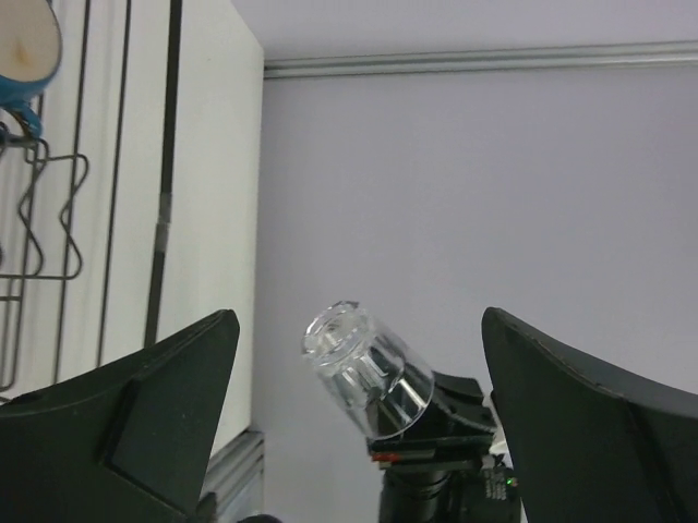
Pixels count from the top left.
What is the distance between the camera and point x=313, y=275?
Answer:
Around 82.8 cm.
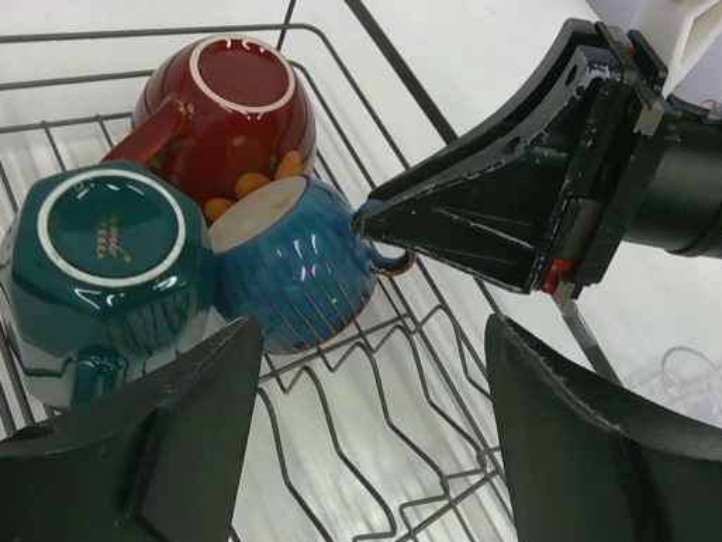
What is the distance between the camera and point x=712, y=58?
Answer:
Around 68.4 cm.
